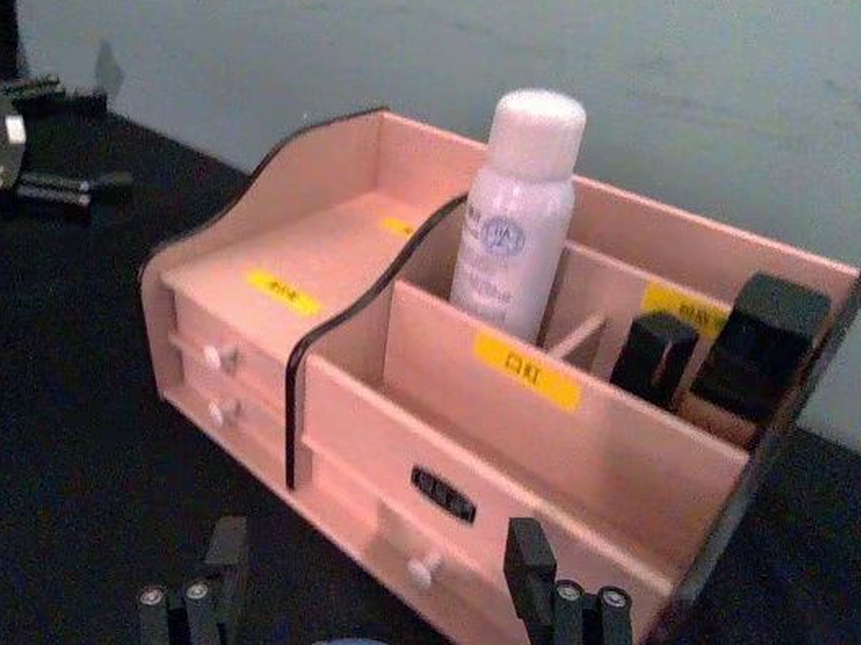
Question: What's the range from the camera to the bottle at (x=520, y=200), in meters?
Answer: Estimated at 0.256 meters.

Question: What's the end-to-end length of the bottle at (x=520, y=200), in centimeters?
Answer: That's around 9.8 centimeters.

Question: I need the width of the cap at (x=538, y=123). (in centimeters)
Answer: Looks like 3.5 centimeters.

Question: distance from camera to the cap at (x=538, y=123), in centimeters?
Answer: That's 24.2 centimeters.

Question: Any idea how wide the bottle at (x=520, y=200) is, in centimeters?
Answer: It measures about 4.2 centimeters.

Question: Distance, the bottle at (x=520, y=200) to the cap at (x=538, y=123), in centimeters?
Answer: I get 3.0 centimeters.

